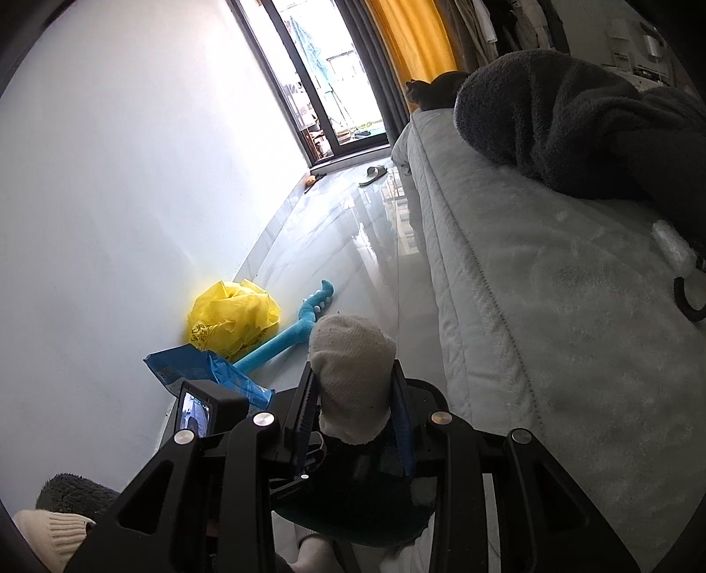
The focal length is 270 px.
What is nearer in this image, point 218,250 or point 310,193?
point 218,250

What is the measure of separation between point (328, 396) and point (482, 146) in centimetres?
39.8

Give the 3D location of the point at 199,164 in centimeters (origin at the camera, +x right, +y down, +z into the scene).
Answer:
(-68.7, -59.9, 97.1)

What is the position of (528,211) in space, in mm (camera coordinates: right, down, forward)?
(188, -91, 234)

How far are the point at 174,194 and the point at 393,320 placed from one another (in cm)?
94.6

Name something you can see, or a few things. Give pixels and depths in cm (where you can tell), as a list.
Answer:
- white knitted sock-like wad (351, 366): 10.5 cm
- slipper (373, 174): 161.9 cm
- dark blanket (574, 124)

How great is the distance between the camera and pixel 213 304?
33.79 inches

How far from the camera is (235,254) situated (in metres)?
1.173

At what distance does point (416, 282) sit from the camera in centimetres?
86.0

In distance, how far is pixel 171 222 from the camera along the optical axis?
0.831m

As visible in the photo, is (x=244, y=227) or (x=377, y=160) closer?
(x=244, y=227)

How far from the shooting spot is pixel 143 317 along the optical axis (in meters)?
0.681

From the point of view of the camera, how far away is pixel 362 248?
1.101 m

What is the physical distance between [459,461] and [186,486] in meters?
0.067

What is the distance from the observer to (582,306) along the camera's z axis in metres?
0.138

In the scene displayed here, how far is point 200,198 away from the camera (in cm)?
97.7

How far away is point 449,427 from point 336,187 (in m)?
1.855

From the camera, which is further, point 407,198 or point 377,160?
point 377,160
